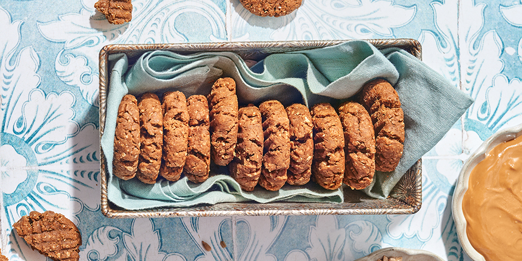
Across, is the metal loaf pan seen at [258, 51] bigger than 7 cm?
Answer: yes
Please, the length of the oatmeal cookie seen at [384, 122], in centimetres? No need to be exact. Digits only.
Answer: 6
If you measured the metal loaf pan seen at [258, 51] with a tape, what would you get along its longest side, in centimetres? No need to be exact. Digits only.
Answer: 23
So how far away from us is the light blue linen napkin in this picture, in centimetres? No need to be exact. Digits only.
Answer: 31
